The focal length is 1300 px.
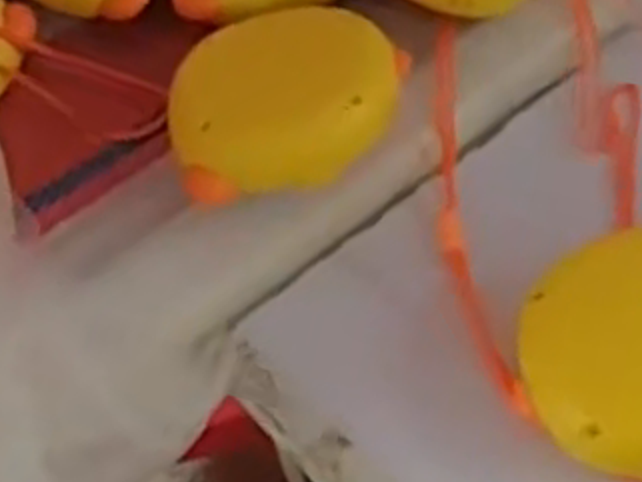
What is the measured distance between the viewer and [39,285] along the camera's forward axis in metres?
0.46

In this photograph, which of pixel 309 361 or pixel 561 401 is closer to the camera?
pixel 561 401

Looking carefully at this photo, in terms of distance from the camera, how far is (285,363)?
1.542 ft

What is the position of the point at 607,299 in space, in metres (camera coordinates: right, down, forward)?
(0.095, 0.019, 0.427)

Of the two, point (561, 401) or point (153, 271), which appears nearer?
point (561, 401)

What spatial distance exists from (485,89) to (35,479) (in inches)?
8.94

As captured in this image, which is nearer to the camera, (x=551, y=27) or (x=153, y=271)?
(x=153, y=271)

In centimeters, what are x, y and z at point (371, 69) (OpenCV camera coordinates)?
(1.8, -6.3, 47.3)

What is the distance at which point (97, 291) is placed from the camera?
0.47 meters

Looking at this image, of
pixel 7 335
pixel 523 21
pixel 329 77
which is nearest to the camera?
pixel 7 335

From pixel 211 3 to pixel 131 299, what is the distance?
0.428 feet

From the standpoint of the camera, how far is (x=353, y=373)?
1.540 feet

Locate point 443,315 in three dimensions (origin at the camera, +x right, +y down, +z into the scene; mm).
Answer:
(45, 27, 479)

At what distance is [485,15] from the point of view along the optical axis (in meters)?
0.50

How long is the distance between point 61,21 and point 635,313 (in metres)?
0.28

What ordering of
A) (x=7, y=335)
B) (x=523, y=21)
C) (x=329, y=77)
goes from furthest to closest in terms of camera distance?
(x=523, y=21) > (x=329, y=77) > (x=7, y=335)

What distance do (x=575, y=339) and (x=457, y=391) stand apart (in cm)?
5.5

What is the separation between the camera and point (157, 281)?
47.6 cm

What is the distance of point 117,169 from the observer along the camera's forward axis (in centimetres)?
50.7

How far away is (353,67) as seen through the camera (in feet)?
1.55

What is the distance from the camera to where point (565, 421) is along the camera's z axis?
1.387 ft

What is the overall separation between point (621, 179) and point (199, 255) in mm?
165

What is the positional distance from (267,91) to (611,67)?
0.490ft
